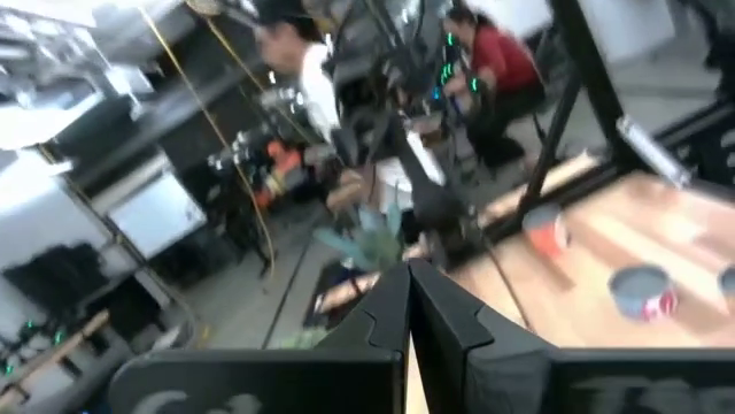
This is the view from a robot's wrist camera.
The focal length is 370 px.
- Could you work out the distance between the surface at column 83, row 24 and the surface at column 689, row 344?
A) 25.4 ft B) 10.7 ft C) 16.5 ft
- C
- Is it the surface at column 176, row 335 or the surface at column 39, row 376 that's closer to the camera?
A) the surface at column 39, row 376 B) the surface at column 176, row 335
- A
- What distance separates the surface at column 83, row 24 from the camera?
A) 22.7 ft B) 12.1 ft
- B
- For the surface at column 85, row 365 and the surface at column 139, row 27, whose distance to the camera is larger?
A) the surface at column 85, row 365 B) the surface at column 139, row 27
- B
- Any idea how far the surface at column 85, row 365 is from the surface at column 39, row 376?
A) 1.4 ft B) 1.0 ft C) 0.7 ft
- B
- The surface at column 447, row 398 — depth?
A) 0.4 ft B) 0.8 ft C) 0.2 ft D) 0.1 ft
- C
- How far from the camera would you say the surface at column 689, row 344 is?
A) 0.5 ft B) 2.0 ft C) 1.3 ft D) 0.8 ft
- C
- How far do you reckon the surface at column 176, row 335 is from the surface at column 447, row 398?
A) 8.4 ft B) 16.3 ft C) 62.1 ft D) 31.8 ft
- B
